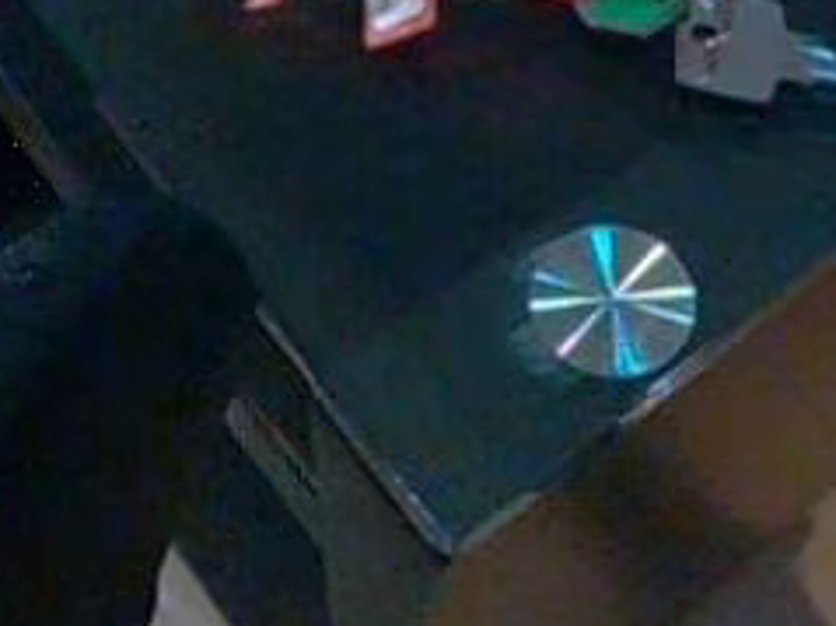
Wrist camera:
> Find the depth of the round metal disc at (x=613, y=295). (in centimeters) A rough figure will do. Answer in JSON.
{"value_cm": 26}
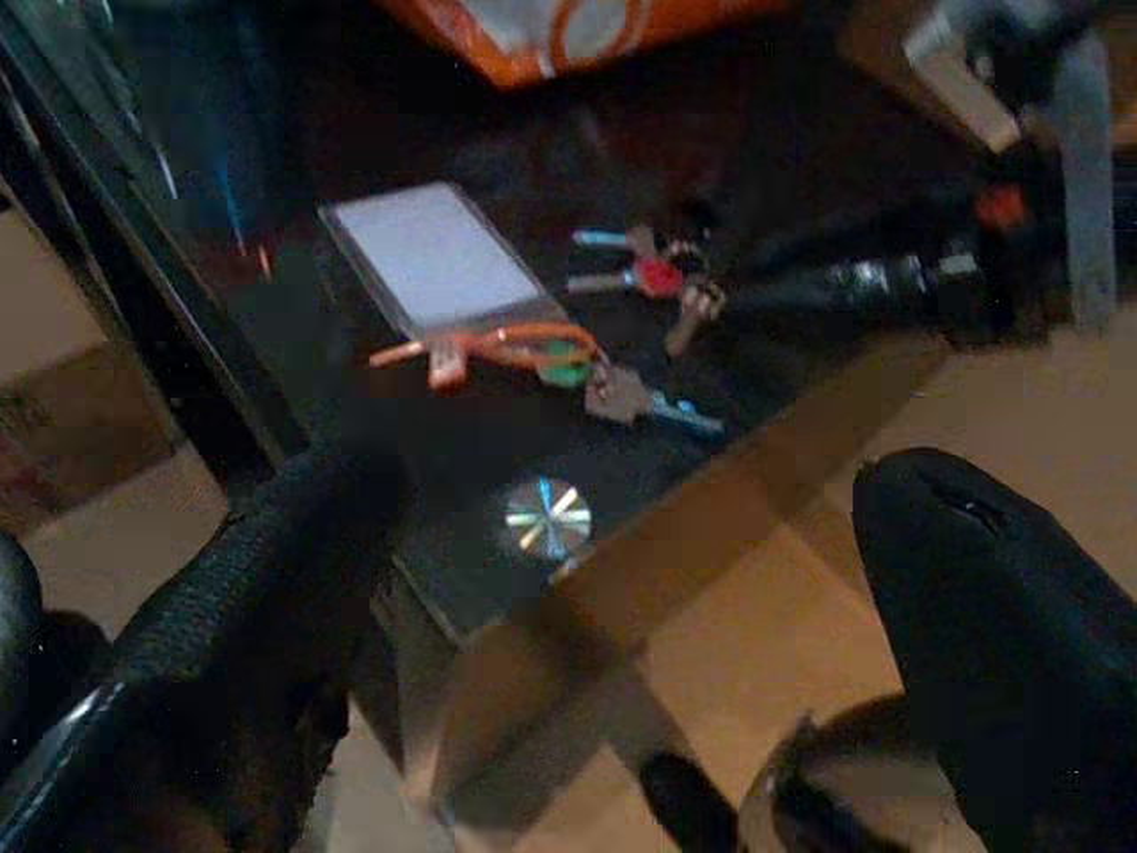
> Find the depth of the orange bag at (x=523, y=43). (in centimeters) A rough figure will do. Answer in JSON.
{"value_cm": 37}
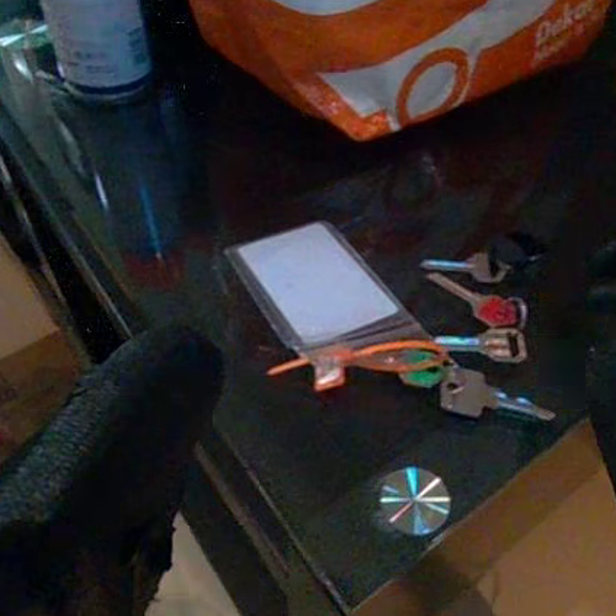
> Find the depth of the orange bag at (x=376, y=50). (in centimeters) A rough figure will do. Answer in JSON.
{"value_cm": 37}
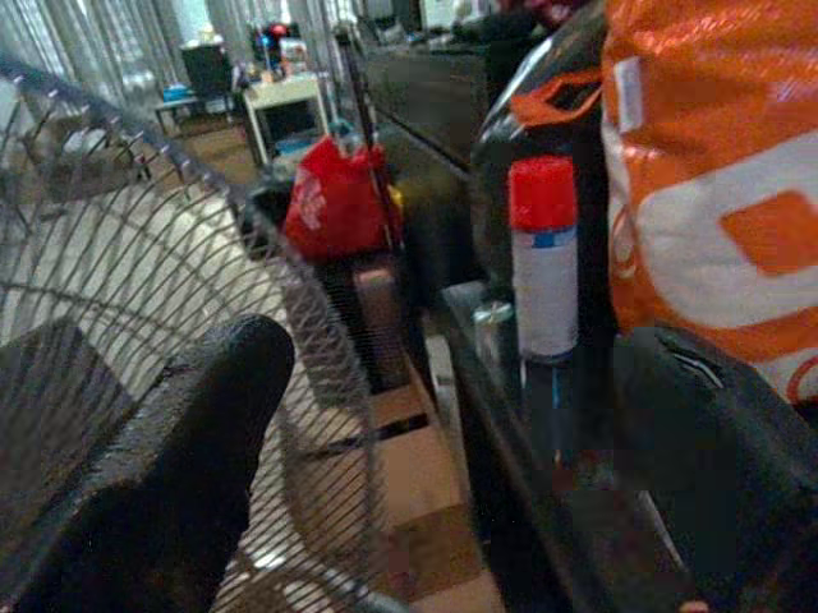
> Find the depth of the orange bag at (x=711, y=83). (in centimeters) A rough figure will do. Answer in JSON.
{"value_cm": 35}
